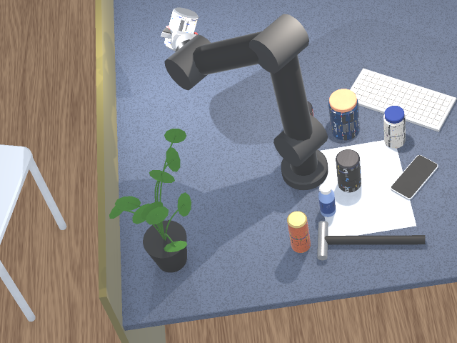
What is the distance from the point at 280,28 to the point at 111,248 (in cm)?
74.8

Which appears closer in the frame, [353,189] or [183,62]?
[183,62]

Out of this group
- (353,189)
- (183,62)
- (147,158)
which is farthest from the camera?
(147,158)

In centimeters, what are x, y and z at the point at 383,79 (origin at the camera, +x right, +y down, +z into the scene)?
(46.5, -27.6, 303.3)

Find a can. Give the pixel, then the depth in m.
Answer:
[348, 170], 2.742 m

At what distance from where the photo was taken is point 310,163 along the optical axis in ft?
9.221

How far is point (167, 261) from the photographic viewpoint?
2.685 metres

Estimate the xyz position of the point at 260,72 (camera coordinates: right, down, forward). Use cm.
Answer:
(9.9, -30.8, 314.1)

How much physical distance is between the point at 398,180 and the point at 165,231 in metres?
0.669

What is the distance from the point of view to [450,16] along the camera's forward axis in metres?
3.167

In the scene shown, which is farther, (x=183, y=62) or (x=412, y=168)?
(x=412, y=168)

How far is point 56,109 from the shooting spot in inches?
160.99

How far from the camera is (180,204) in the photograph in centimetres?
266.6

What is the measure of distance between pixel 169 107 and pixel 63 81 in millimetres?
1191

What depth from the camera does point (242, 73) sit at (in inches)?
124.00

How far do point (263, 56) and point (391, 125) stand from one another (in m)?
0.519

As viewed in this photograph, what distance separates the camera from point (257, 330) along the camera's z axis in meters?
3.382

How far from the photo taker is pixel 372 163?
2878 millimetres
